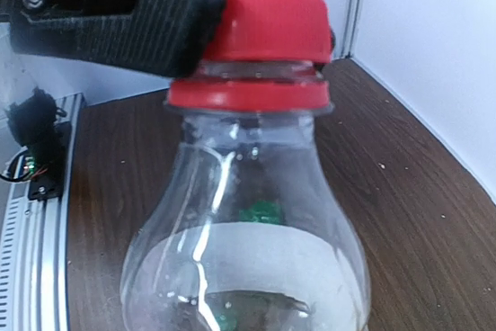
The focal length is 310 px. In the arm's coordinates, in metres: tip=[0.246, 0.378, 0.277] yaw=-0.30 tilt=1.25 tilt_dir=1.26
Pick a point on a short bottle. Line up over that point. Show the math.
Short bottle: at (245, 229)
Where the gripper would land: (244, 310)
Offset right in the picture ≈ 0.001 m
Offset up in the picture ≈ -0.002 m
Picture right, in the arm's axes = (cos(yaw), sin(yaw)) = (cos(-0.30), sin(-0.30)) = (0.955, -0.296)
Picture up, in the arm's axes = (-sin(yaw), cos(yaw)) = (0.296, 0.955)
Move = offset right × picture right + offset up × picture up = 0.001 × (0.955, -0.296) + (-0.002) × (0.296, 0.955) = (0.000, -0.002) m
Target = tip + move = (0.246, 0.378) + (0.000, -0.002) = (0.246, 0.376) m
Length of the move = √(0.000² + (-0.002)²) = 0.002 m
Lined up before moving (within 0.02 m)? 0.002 < 0.02, so yes
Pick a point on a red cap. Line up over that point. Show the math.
Red cap: at (267, 19)
Where the gripper would land: (244, 310)
Offset right in the picture ≈ 0.004 m
Offset up in the picture ≈ 0.015 m
Picture right, in the arm's axes = (cos(yaw), sin(yaw)) = (cos(-0.30), sin(-0.30)) = (0.955, -0.296)
Picture up, in the arm's axes = (-sin(yaw), cos(yaw)) = (0.296, 0.955)
Move = offset right × picture right + offset up × picture up = 0.004 × (0.955, -0.296) + 0.015 × (0.296, 0.955) = (0.008, 0.013) m
Target = tip + move = (0.246, 0.378) + (0.008, 0.013) = (0.254, 0.391) m
Length of the move = √(0.008² + 0.013²) = 0.015 m
Lined up before moving (within 0.02 m)? 0.015 < 0.02, so yes
